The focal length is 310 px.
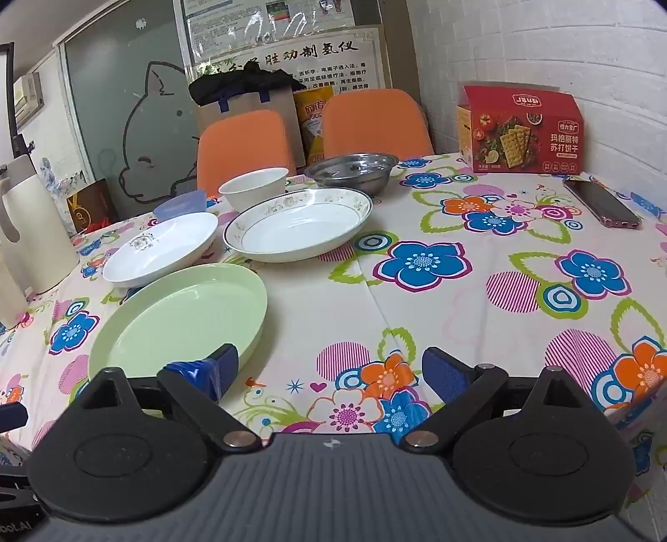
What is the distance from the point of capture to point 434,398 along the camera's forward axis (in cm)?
16.3

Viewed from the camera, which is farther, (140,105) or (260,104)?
(140,105)

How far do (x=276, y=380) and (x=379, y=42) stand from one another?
1.483 metres

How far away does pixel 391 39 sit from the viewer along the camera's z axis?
112.0 centimetres

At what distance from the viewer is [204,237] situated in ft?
1.284

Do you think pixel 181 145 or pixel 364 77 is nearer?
pixel 364 77

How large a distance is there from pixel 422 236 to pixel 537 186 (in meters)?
0.251

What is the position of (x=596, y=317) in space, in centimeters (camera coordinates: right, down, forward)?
(20.4, 3.5, 17.8)

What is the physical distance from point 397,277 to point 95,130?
1937 mm

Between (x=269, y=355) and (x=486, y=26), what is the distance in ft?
3.015

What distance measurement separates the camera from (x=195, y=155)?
143.7 cm

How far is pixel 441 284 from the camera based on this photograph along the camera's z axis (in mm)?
250

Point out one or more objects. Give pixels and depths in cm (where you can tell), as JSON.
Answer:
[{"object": "red cracker box", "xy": [520, 129], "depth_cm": 41.0}, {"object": "white brick wall", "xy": [542, 50], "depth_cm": 41.2}, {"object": "phone", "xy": [600, 204]}]

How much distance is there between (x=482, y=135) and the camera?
434 millimetres

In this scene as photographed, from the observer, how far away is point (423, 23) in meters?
0.937

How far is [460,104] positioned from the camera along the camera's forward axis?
0.509 meters

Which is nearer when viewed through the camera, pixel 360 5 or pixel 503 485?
pixel 503 485

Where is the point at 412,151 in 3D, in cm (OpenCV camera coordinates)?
(26.2, -40.7, 96.8)
